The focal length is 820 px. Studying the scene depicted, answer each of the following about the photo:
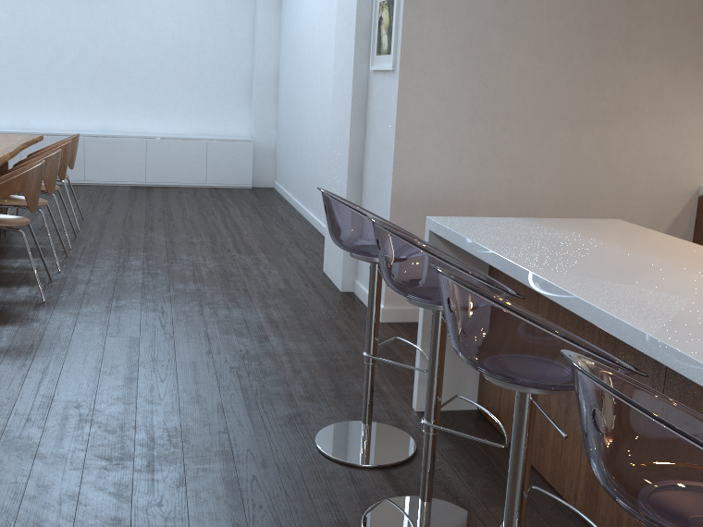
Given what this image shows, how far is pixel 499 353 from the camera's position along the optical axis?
172 cm

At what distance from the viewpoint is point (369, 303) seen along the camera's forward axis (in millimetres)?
3135

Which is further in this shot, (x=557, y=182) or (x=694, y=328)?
(x=557, y=182)

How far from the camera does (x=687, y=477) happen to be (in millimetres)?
1105

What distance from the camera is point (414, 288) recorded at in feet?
7.67

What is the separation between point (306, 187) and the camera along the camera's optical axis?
27.6 ft

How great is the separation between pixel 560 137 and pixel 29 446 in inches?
134

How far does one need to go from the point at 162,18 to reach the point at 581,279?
28.6 feet

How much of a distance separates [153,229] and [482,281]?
18.1 ft

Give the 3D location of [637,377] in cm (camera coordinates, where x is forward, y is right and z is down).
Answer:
(250, 85, 34)

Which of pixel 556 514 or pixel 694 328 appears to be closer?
pixel 694 328

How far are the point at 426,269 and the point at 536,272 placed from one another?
1.46 ft

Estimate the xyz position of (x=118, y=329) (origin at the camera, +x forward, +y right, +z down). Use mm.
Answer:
(4490, -1283, 365)

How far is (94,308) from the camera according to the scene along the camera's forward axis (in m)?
4.85

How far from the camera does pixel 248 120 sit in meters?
10.6

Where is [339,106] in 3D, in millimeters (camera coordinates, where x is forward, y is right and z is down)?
(5642, -87, -1086)

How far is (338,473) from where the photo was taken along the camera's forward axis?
303 centimetres

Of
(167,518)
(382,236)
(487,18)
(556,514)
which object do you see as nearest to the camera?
(382,236)

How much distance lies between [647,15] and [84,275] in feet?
13.1

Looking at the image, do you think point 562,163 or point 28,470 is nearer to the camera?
point 28,470

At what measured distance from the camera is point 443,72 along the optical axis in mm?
4681

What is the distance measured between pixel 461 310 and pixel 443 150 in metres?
3.13

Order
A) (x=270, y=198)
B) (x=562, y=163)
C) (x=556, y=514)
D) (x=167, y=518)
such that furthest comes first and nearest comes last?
1. (x=270, y=198)
2. (x=562, y=163)
3. (x=556, y=514)
4. (x=167, y=518)
